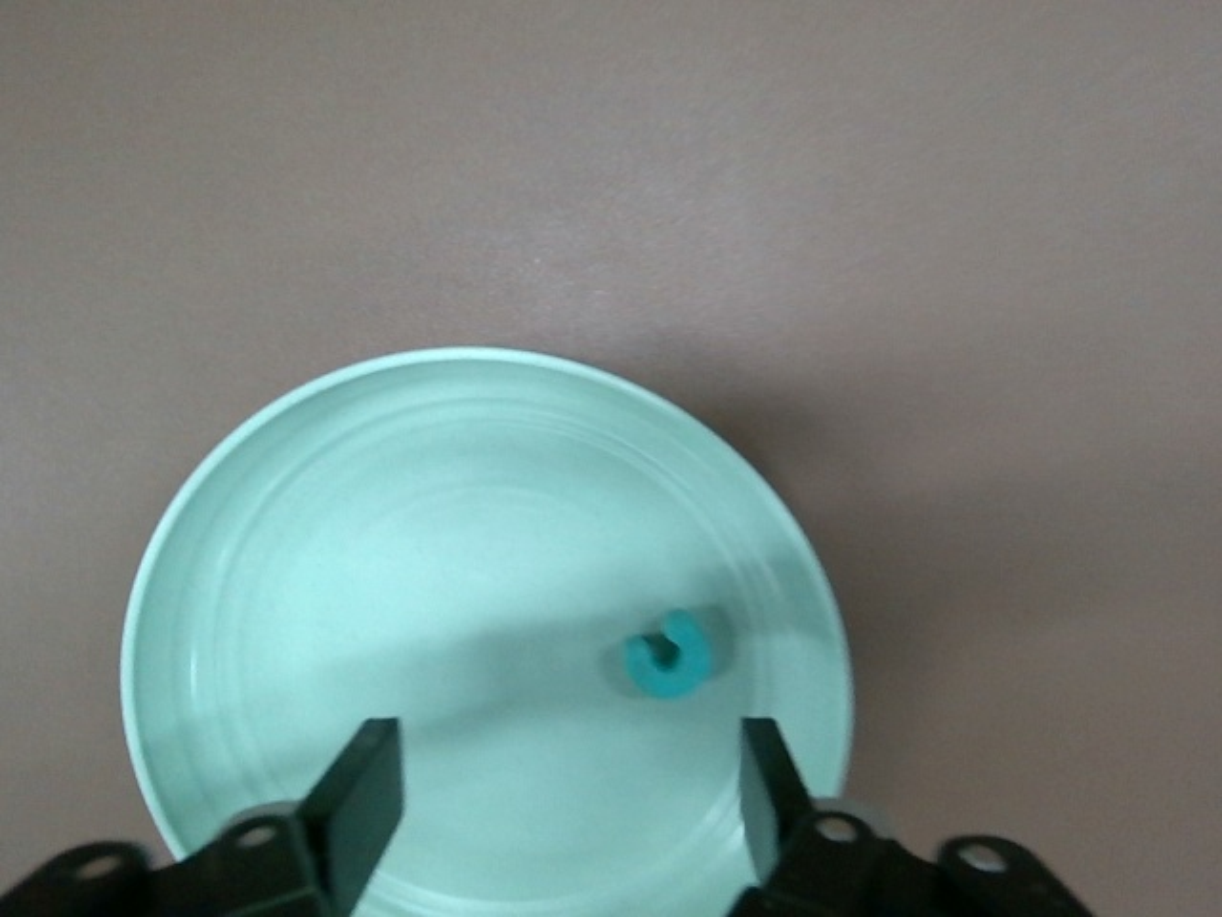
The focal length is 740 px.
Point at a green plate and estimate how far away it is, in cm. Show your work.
Pixel: (287, 556)
Endpoints: (125, 632), (842, 632)
Size in the image = 842 - 125 = 717 px
Real size ≈ 19.1 cm
Depth = focal length · real size / size in the image = 740 · 19.1 / 717 = 19.7 cm
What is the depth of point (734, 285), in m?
0.202
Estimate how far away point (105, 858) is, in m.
0.101
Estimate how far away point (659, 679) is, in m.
0.208
